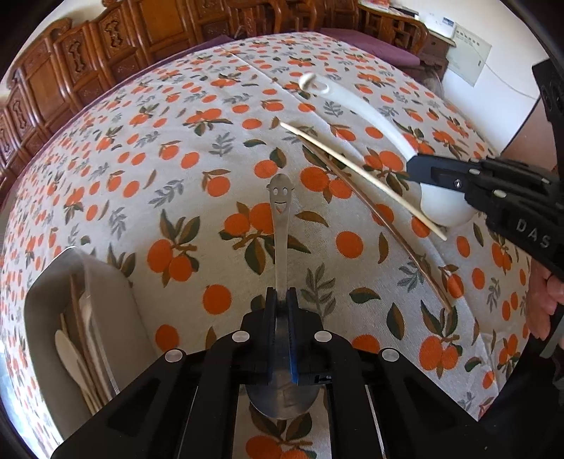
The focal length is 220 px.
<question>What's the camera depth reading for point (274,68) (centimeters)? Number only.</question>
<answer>27.5</answer>
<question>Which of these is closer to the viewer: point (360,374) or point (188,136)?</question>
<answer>point (360,374)</answer>
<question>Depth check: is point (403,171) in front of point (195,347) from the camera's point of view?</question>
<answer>No.</answer>
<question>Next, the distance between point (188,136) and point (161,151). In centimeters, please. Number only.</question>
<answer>3.4</answer>
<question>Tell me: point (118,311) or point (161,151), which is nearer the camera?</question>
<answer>point (118,311)</answer>
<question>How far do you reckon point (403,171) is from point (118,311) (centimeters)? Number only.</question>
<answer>26.5</answer>
